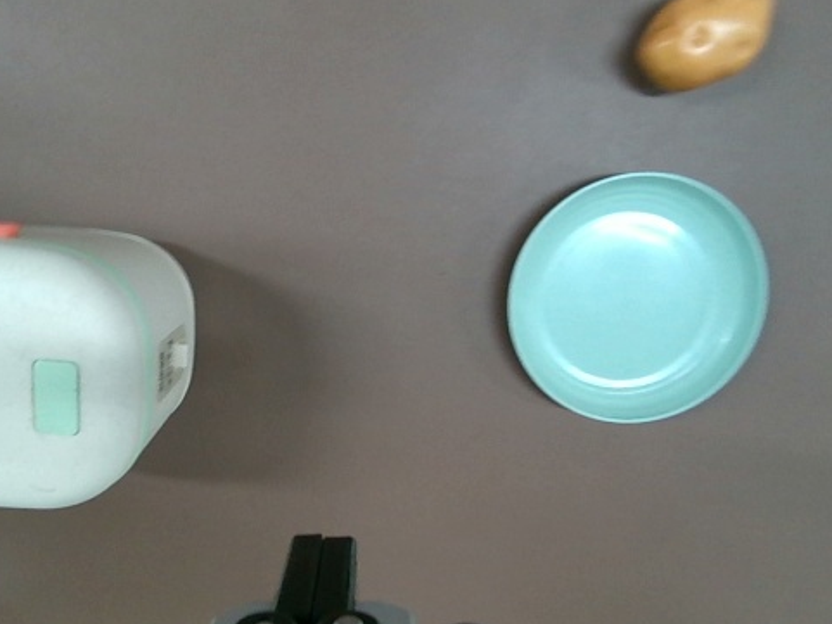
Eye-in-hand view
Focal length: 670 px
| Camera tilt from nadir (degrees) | 11 deg |
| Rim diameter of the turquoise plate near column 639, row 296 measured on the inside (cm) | 18.6 cm |
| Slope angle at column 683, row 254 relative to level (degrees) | 2 deg |
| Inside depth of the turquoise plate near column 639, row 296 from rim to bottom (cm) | 1.5 cm |
